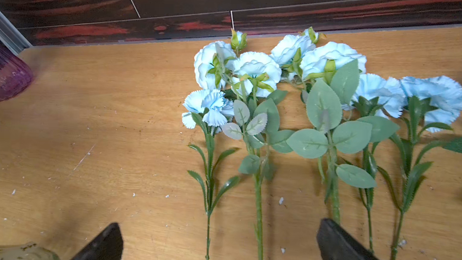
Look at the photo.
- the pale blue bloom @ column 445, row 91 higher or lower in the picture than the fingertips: Higher
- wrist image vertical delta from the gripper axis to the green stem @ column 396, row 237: Down by 9.3 cm
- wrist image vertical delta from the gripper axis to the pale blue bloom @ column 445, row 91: Up by 1.4 cm
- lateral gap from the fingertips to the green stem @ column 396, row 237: Right by 16.9 cm
